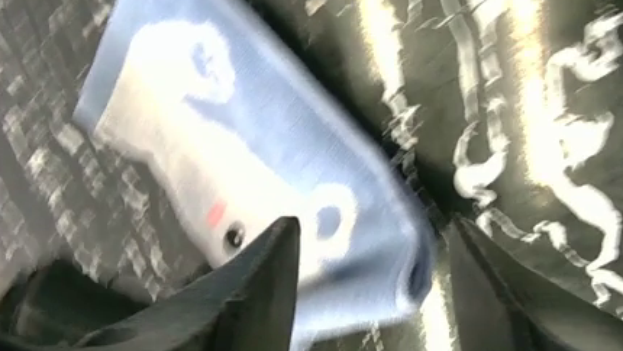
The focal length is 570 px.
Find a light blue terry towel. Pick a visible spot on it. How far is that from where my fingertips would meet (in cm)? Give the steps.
Where the fingertips would meet: pixel (372, 229), depth ≈ 14.9 cm
Light blue terry towel: pixel (194, 90), depth ≈ 30.0 cm
Forward = object depth - fingertip depth = 30.0 - 14.9 = 15.1 cm
Right of the fingertips ≈ -9.6 cm
Down from the fingertips ≈ -5.4 cm
Straight-line distance = √(forward² + right² + down²) = √(15.1² + (-9.6)² + (-5.4)²) = 18.7 cm
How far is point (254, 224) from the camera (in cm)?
31.6
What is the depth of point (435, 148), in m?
0.24
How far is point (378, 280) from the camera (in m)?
0.26
